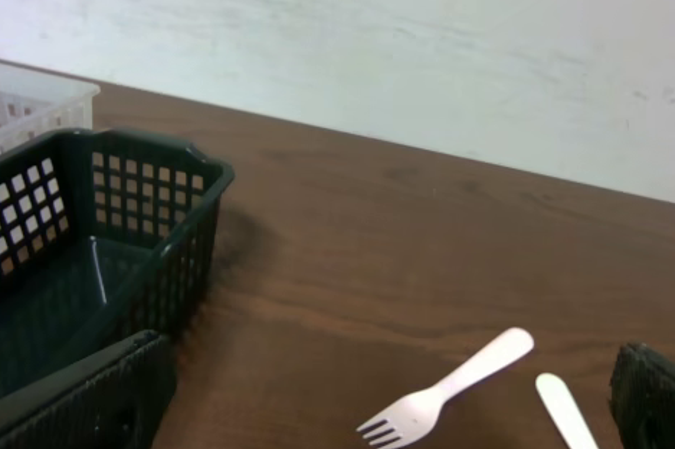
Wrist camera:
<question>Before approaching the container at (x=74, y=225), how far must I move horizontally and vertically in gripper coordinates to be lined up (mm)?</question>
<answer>The gripper should go 230 mm to the left and 83 mm down.</answer>
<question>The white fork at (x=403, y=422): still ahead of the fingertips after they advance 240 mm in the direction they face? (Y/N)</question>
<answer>N</answer>
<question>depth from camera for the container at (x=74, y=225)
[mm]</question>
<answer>Its depth is about 336 mm.</answer>
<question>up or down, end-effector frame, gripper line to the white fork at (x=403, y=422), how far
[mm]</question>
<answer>The white fork at (x=403, y=422) is 157 mm down.</answer>
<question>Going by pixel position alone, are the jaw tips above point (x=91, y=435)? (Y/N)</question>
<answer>Y.</answer>
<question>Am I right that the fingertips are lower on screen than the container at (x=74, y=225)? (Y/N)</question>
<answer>Y.</answer>
